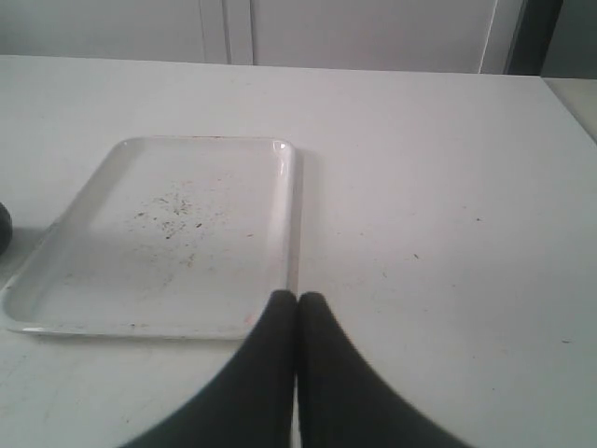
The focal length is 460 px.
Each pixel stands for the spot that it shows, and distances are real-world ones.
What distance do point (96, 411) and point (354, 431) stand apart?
25.2 cm

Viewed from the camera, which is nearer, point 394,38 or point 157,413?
point 157,413

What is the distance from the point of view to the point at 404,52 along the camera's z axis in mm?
1124

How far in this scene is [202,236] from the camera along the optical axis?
0.385 m

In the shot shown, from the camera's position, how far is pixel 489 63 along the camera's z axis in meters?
1.118

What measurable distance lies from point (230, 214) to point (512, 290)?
23.4 cm

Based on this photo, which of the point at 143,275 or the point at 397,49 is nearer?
the point at 143,275

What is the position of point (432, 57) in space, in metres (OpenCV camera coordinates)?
(0.328, -0.356, 1.124)

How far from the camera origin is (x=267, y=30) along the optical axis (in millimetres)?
1135

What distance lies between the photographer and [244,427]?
62 millimetres

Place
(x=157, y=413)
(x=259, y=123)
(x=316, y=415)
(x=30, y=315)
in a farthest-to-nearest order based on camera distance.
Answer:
(x=259, y=123), (x=30, y=315), (x=157, y=413), (x=316, y=415)

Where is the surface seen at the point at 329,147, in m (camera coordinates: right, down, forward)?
(0.036, -0.062, 0.510)

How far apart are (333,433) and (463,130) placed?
531 mm

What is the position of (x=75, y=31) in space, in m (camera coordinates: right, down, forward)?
(-0.575, -0.447, 1.201)

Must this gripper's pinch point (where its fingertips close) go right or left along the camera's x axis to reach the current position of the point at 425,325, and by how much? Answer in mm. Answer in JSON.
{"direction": "right", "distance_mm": 88}

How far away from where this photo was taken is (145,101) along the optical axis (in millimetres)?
609

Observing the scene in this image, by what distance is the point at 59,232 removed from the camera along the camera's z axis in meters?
0.381

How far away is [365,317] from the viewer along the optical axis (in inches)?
12.52

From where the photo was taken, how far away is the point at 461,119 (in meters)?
0.567

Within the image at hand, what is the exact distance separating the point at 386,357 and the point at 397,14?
96.8cm

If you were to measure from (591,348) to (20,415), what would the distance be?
1.144ft

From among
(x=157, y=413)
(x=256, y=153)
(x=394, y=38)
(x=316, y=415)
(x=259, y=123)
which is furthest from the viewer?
(x=394, y=38)

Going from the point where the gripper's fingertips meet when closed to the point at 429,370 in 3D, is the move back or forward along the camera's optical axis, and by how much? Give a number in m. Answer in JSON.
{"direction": "forward", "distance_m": 0.166}

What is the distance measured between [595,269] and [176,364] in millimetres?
316

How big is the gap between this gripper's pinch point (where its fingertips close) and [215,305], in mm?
217

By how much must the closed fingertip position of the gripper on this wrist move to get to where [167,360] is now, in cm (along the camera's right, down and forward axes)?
(-8.1, 6.7, 17.1)

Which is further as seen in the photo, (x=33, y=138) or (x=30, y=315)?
(x=33, y=138)
